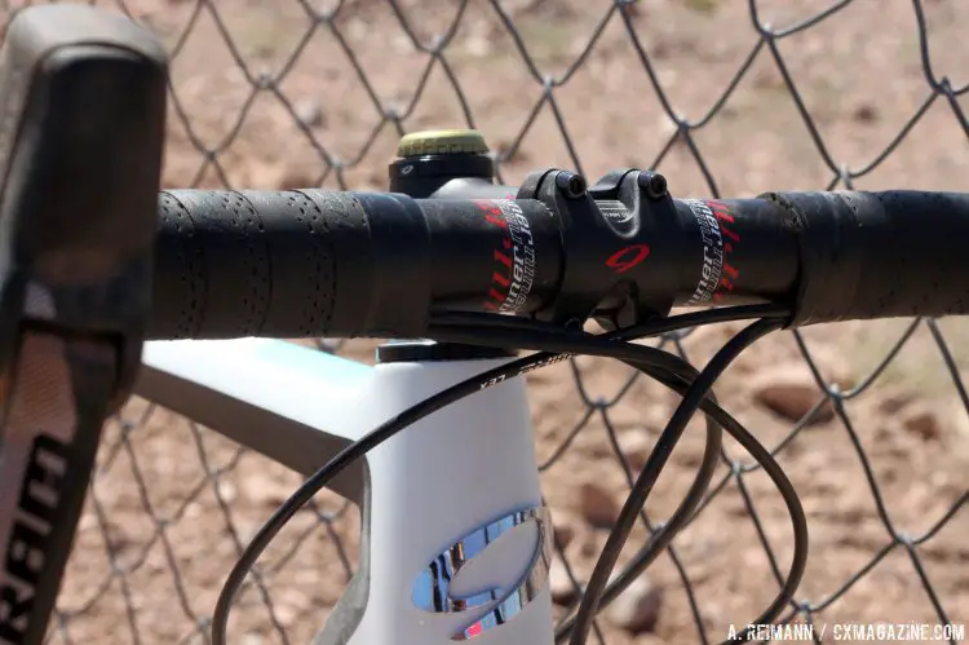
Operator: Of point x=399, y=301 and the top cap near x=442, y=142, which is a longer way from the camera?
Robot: top cap near x=442, y=142
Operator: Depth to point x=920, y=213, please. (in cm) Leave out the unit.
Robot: 77.0
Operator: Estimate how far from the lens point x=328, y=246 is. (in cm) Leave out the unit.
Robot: 67.9
